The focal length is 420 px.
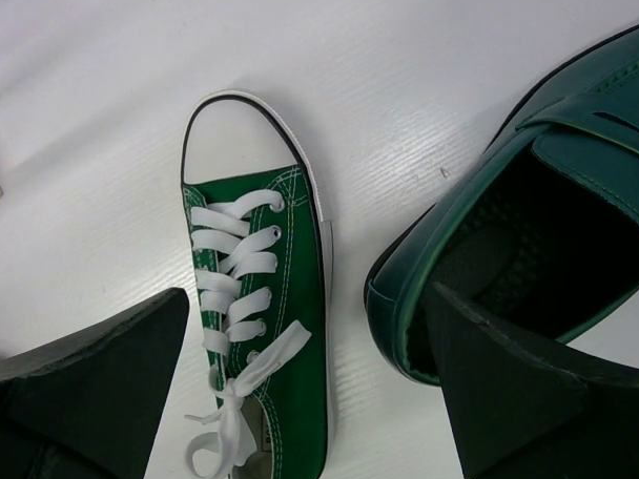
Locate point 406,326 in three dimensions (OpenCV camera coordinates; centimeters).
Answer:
(3.7, 3.7, 17.9)

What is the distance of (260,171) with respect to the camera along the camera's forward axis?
0.787 ft

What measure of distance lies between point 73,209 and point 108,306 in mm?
76

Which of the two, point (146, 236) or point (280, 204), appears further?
point (146, 236)

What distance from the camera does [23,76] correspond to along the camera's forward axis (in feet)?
0.997

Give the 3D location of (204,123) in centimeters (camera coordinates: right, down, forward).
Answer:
(-6.8, -6.9, 24.6)

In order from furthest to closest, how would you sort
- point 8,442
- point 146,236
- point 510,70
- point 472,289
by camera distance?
point 146,236, point 510,70, point 472,289, point 8,442

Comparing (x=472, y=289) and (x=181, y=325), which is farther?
(x=472, y=289)

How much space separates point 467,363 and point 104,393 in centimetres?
8.8

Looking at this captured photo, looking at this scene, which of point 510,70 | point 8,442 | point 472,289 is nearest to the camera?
point 8,442

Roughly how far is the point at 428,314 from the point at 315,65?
194mm

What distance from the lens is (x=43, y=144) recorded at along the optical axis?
0.304 metres

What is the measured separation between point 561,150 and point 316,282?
0.469 ft

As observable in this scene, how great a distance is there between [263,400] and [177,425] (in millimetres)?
121

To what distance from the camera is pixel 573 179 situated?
0.167 meters

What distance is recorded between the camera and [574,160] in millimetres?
173

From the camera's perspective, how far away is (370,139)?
27.1 cm

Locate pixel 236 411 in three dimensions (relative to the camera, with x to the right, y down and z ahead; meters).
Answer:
(-0.040, 0.083, 0.200)

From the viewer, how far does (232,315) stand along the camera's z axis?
214mm

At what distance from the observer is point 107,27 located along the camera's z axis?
293 mm

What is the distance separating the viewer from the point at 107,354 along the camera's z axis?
9.3 cm

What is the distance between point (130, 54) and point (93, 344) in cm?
26.6
